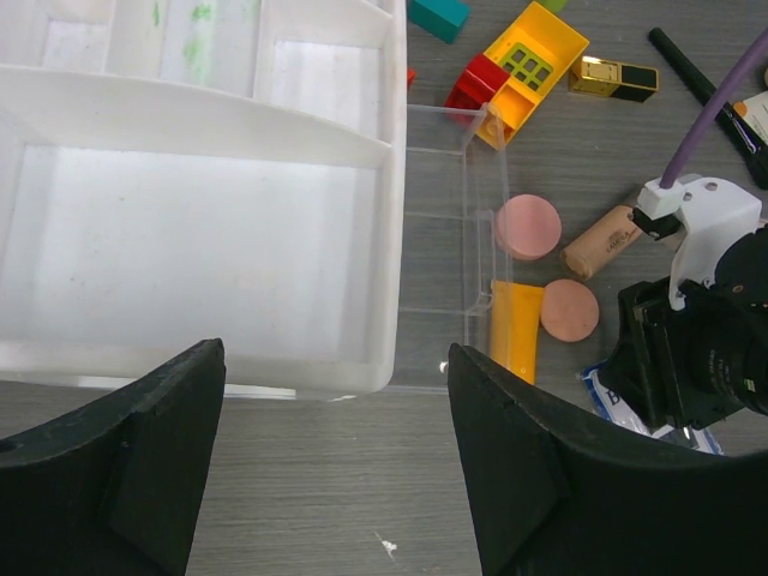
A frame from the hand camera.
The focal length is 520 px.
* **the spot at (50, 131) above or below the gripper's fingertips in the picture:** above
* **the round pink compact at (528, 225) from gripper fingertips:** 0.34 m
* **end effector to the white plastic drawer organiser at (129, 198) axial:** 0.09 m
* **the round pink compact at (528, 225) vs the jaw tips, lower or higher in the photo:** higher
